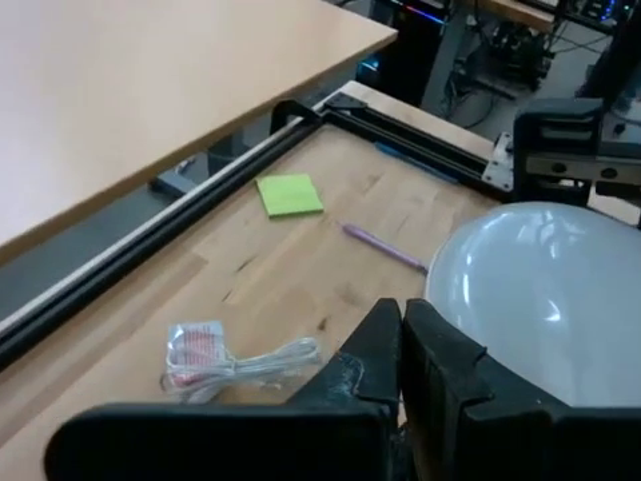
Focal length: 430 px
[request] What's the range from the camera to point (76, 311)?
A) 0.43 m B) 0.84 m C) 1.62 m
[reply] A) 0.43 m
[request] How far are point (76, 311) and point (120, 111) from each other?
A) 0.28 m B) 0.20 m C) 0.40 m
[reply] C) 0.40 m
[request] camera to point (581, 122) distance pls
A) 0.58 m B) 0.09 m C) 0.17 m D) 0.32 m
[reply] C) 0.17 m
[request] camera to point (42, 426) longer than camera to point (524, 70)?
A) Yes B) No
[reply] B) No
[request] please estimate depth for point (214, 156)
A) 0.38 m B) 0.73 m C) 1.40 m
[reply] B) 0.73 m
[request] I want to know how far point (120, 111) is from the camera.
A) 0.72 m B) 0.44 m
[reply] A) 0.72 m
